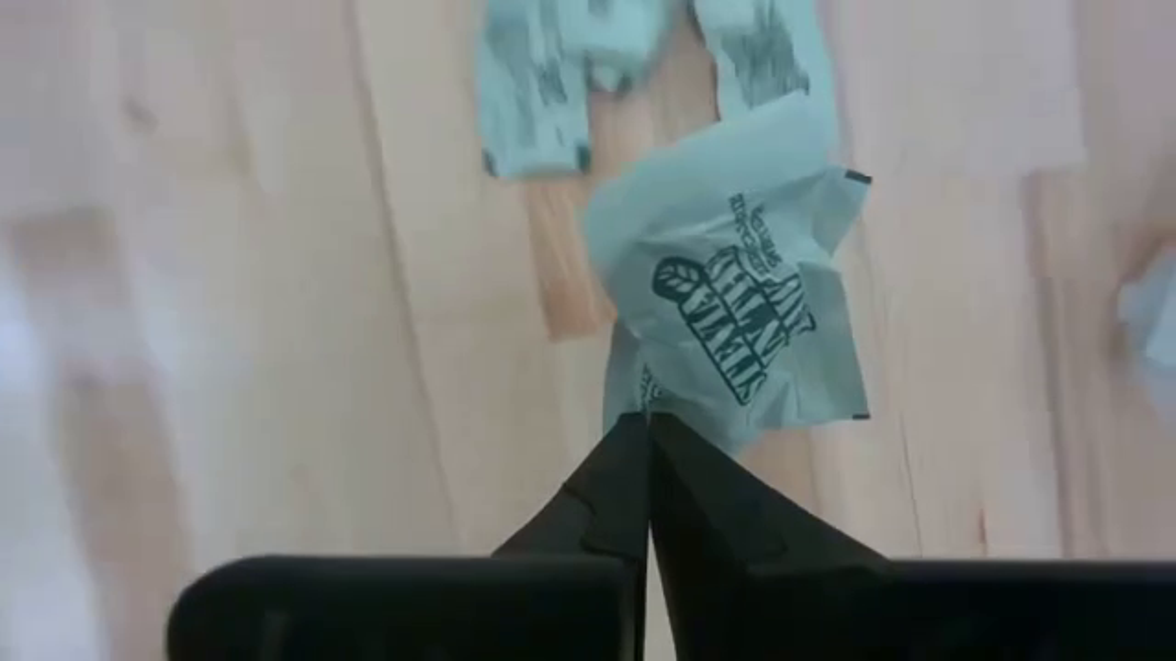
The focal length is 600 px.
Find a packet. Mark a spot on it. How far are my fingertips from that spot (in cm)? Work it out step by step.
Where the fingertips would meet: at (646, 435), depth ≈ 10.9 cm
Packet: at (745, 313), depth ≈ 11.1 cm
Forward = object depth - fingertip depth = 11.1 - 10.9 = 0.2 cm
Right of the fingertips ≈ 1.8 cm
Down from the fingertips ≈ -2.2 cm
Straight-line distance = √(forward² + right² + down²) = √(0.2² + 1.8² + (-2.2)²) = 2.8 cm
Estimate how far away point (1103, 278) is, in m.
0.187
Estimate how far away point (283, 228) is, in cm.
19.7
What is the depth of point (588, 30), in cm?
18.3
